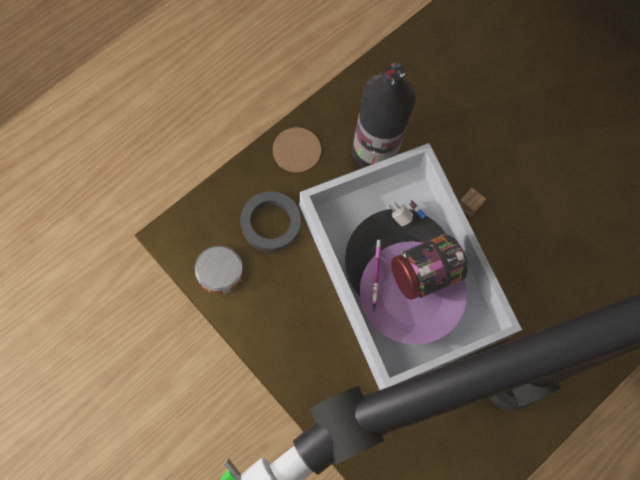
1. Quick sanity check: the jar seen at (429, 267) more than 70 cm out from the camera? Format: JSON
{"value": true}
2. Next: depth of the pen seen at (376, 274) minus depth of the surface at (253, 473). [centimetres] Roughly is fine. Format: JSON
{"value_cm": 38}
3. How much distance separates the camera from the block seen at (471, 202), in centimetres? Roughly is fine. Format: JSON
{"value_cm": 144}
4. The can seen at (219, 269) vs the surface at (286, 31), which is nearer the lens? Format: JSON
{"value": "can seen at (219, 269)"}
5. Need depth of the surface at (438, 328) from the camera. [centimetres] Roughly is fine. Format: JSON
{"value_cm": 136}
